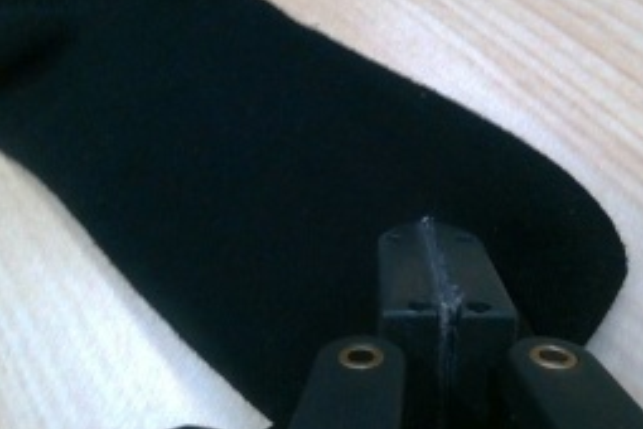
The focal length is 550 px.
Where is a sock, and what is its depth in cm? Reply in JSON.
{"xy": [235, 150], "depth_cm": 12.2}
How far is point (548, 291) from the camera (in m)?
0.09
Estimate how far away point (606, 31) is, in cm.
14.3
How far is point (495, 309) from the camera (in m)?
0.08
